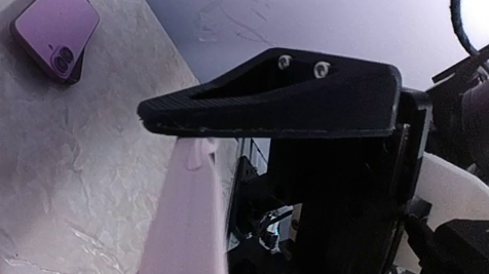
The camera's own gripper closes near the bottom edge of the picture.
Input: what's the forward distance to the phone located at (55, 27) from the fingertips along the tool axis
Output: Around 25.4 cm to go.
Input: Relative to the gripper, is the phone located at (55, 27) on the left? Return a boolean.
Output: true
